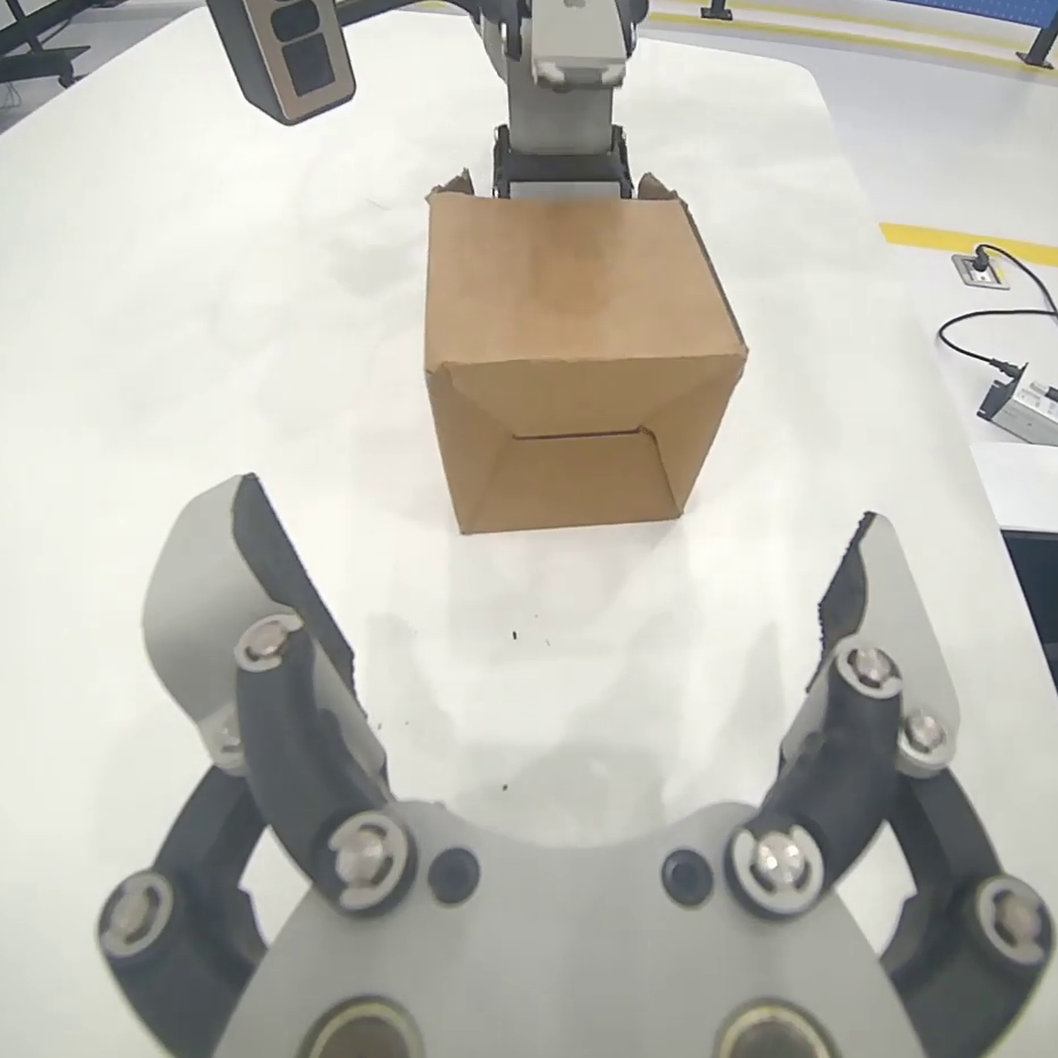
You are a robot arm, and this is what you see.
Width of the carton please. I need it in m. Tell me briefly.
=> Probably around 0.080 m.
